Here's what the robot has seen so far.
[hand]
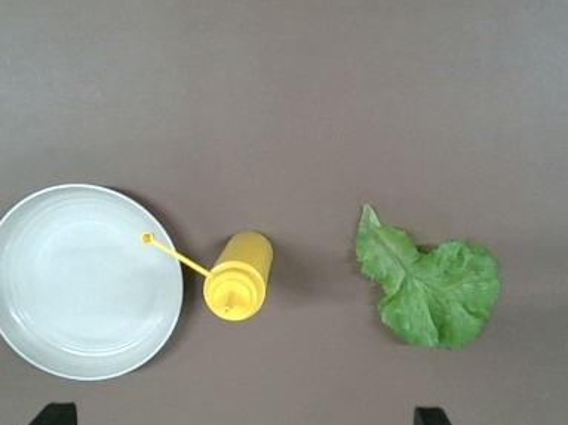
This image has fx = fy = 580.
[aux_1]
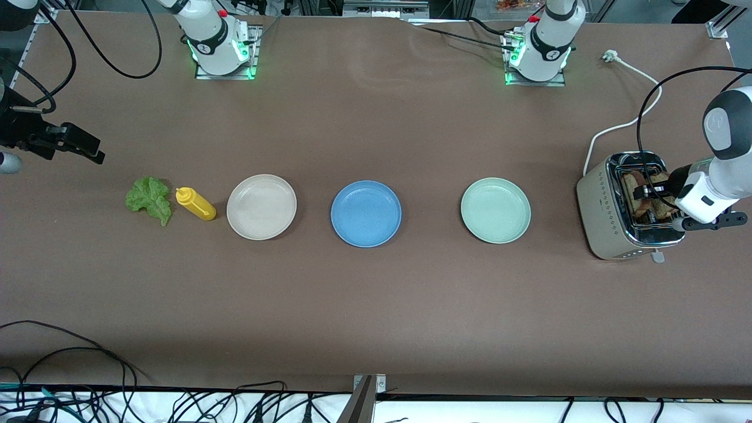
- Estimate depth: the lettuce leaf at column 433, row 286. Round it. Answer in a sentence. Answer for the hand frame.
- Measured from the camera, the lettuce leaf at column 433, row 286 is 56 cm away.
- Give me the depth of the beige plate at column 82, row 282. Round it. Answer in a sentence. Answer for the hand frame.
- The z-distance from the camera to the beige plate at column 82, row 282 is 58 cm.
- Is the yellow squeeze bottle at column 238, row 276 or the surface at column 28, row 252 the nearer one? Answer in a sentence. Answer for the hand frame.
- When the yellow squeeze bottle at column 238, row 276 and the surface at column 28, row 252 are compared by distance to the camera, the closer is the yellow squeeze bottle at column 238, row 276.
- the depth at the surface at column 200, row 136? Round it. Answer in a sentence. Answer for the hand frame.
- Seen from the camera, the surface at column 200, row 136 lies at a depth of 56 cm.
